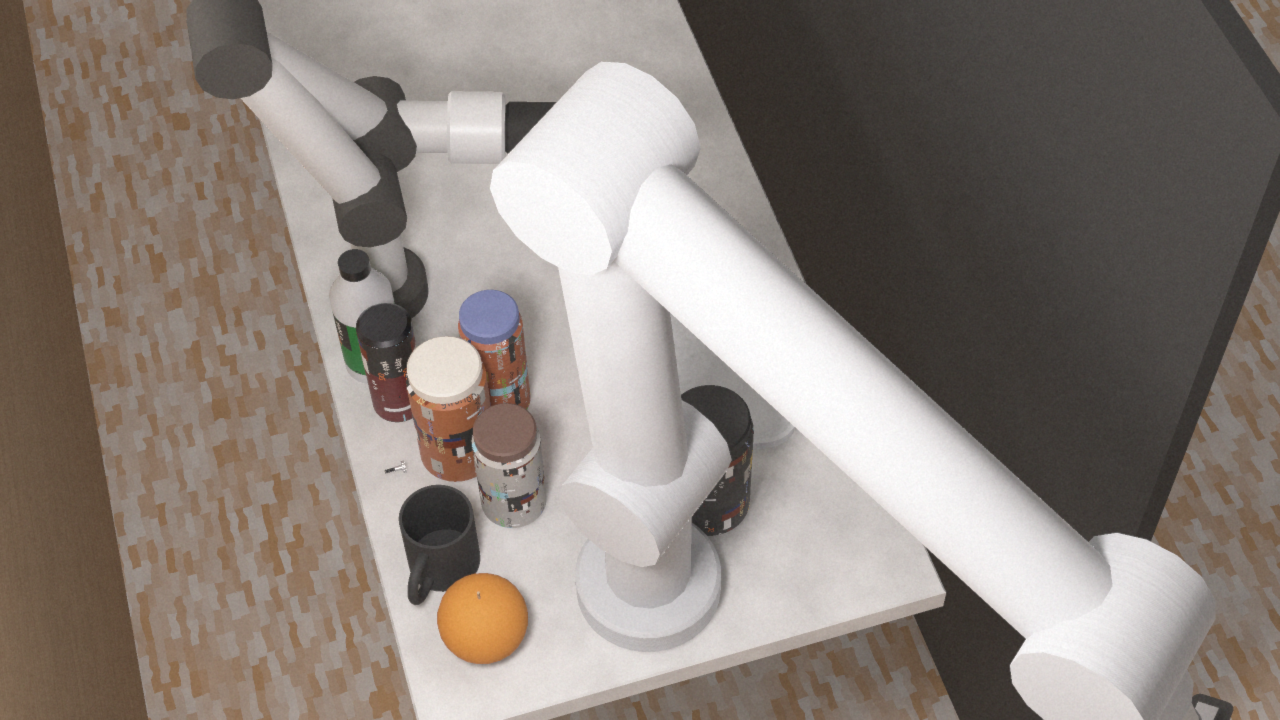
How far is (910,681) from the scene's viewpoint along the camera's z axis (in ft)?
8.542

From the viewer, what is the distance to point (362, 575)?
2.710 meters

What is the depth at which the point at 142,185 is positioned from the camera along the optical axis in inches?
123.19

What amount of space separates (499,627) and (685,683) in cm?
91.2

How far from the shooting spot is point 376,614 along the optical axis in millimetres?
2674

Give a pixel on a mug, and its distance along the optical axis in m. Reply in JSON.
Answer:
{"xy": [438, 527], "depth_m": 1.861}

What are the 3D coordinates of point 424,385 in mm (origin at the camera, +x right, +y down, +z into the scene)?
(-197, 23, 1786)

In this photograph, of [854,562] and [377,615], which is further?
[377,615]

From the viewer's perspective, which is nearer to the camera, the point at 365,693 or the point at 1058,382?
the point at 1058,382

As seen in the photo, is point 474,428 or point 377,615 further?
point 377,615

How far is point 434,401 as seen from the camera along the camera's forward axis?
1.788m

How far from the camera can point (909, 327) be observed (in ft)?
7.703

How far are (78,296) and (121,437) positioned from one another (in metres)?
0.280

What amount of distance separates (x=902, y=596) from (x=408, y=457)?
0.497 metres

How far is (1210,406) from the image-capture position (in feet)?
9.352

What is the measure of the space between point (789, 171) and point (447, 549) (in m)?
1.098

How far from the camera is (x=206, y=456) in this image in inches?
111.33

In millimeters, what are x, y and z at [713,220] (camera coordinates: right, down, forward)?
(50, -96, 1342)
